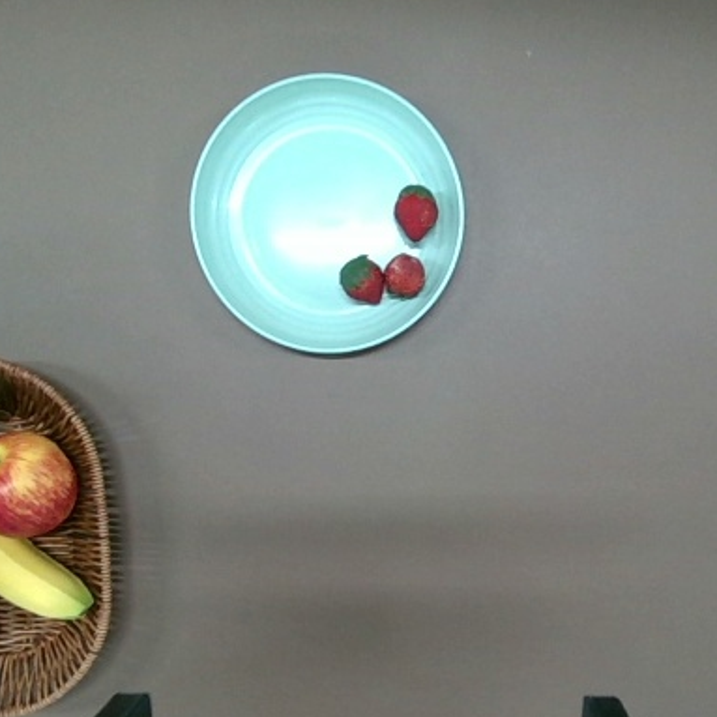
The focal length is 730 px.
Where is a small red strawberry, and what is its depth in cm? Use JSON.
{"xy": [403, 274], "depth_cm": 52.2}
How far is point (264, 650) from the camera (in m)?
0.58
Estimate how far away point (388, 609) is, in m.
0.58
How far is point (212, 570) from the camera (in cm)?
57.2
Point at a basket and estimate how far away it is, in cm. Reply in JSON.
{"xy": [32, 658], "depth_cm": 56.2}
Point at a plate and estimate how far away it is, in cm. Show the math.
Location: (304, 171)
Endpoints: (327, 73), (327, 352)
Apparent span = 352 - 73 = 279 px
True span: about 19.9 cm
Distance = focal length * true span / apparent span = 730 * 19.9 / 279 = 52.1 cm
